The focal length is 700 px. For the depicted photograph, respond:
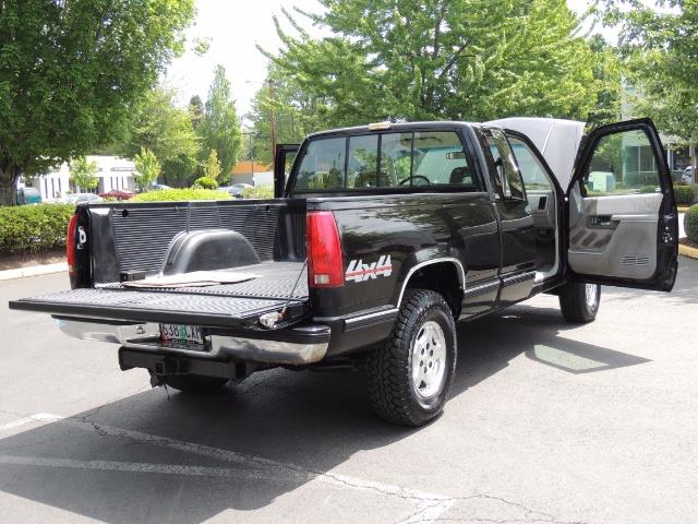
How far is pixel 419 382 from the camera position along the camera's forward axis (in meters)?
4.43

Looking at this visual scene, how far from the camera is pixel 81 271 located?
456 centimetres

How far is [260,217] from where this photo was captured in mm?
5660

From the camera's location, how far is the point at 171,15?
16703 mm

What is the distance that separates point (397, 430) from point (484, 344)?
7.89 ft

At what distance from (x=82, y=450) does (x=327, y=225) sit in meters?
2.11

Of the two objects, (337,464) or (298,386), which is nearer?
(337,464)

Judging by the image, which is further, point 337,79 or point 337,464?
point 337,79

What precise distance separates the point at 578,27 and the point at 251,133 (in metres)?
44.0

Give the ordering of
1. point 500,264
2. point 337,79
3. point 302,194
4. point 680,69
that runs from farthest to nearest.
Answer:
1. point 337,79
2. point 680,69
3. point 302,194
4. point 500,264

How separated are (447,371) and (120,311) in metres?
2.11

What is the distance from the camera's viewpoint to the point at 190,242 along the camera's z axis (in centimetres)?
498

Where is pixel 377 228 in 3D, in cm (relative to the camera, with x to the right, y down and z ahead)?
(16, -19, 401)

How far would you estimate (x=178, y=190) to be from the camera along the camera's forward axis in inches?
821

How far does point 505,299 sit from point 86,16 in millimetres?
12800

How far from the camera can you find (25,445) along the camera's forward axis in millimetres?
4387

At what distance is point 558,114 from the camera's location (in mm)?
22141

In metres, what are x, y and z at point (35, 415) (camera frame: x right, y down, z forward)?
(-2.23, 1.09, 5.00)

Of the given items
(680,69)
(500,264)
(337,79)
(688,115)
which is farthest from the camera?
(337,79)

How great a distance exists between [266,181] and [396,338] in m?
44.2

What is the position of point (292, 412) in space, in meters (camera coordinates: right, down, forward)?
(-0.39, 1.04, 4.86)

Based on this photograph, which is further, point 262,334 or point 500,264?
point 500,264

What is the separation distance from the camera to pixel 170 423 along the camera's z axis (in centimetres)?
473
